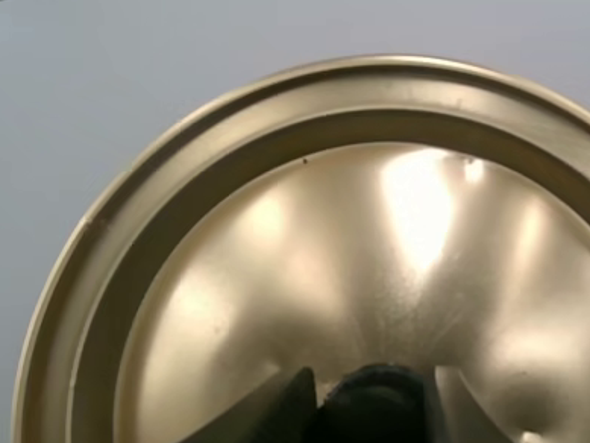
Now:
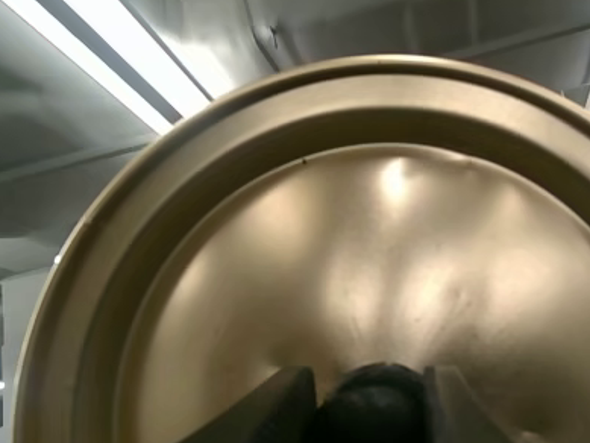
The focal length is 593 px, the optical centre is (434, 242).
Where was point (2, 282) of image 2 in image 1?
out of view
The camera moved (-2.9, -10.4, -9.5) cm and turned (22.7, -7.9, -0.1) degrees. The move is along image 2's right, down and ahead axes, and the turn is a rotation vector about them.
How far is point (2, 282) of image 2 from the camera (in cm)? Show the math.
Match in image 1: out of view, so can't triangulate
Depth by eye ≈ 385.2 cm
